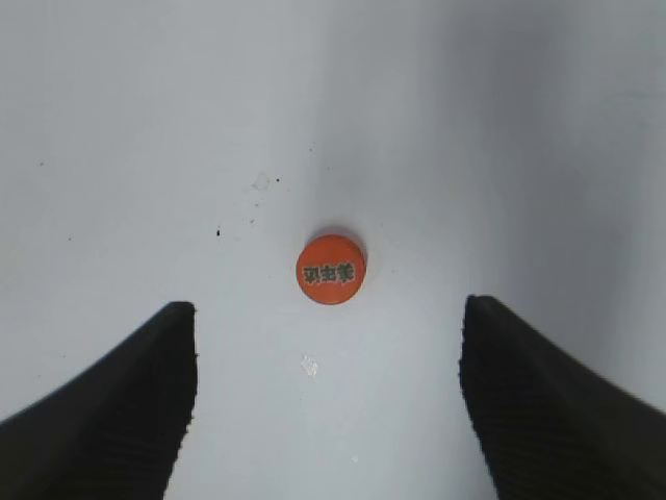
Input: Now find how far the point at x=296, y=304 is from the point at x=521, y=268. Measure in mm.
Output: They're about 98 mm apart.
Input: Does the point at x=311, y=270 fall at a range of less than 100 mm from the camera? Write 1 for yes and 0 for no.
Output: 0
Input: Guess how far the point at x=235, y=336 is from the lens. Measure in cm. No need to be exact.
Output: 24 cm, roughly.
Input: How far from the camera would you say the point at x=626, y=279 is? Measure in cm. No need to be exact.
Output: Roughly 20 cm.
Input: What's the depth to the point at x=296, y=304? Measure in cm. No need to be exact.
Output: The depth is 23 cm.
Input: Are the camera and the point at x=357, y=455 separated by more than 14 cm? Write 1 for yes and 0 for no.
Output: 1
